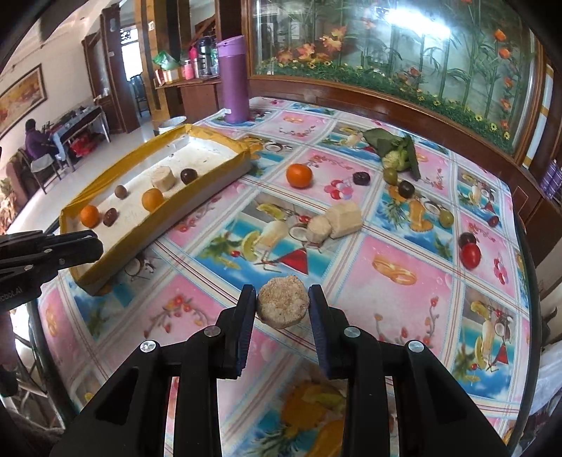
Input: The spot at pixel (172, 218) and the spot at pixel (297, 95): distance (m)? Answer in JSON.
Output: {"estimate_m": 1.257}
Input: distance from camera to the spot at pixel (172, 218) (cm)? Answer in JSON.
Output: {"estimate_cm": 23.4}
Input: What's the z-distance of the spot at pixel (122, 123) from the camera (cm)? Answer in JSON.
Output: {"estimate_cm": 259.1}
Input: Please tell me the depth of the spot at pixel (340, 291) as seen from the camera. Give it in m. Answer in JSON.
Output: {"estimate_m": 0.189}
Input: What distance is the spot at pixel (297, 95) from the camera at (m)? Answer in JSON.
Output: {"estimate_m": 1.135}
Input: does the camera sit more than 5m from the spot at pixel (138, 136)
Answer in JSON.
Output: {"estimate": false}
